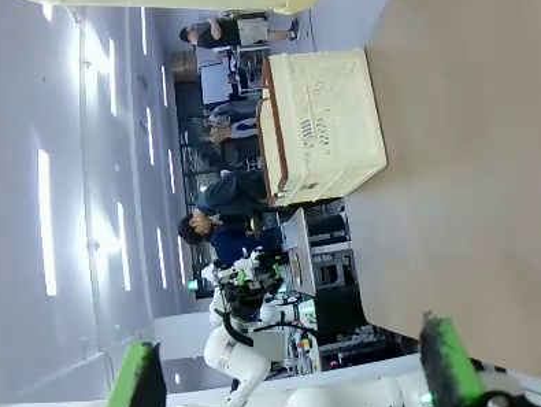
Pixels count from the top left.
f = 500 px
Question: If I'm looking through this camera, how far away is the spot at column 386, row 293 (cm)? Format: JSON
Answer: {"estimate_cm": 105}

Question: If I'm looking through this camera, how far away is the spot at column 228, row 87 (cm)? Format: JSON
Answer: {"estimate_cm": 573}

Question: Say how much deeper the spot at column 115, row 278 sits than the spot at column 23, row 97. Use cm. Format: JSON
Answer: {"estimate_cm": 153}

